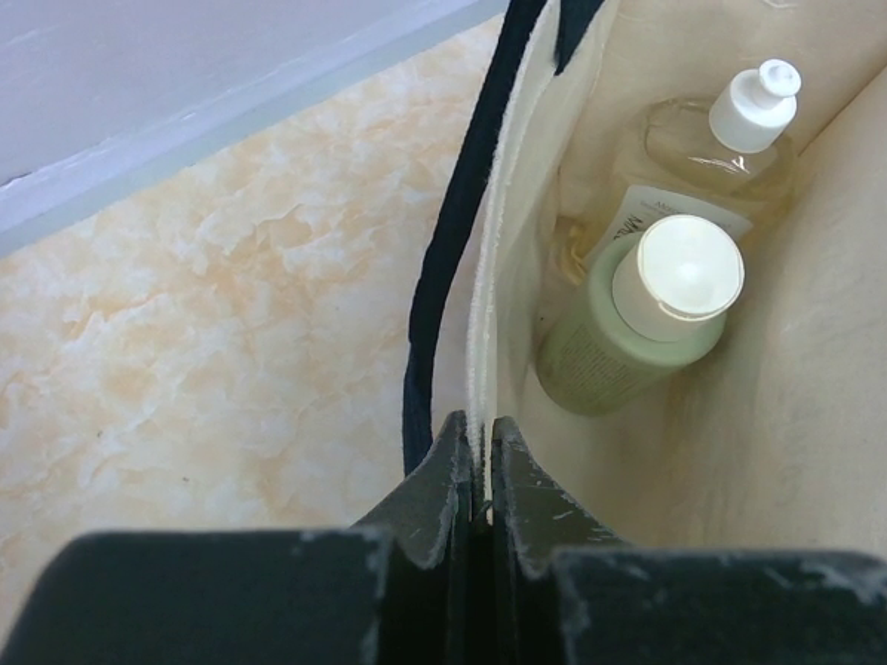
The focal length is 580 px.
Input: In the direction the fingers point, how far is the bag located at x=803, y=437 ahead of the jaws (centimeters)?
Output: 3.7 cm
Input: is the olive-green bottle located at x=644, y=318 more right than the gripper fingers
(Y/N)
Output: Y
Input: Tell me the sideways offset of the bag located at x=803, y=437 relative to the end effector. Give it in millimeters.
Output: Right: 120 mm
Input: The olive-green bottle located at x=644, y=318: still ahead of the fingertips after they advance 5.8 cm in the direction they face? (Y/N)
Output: Y
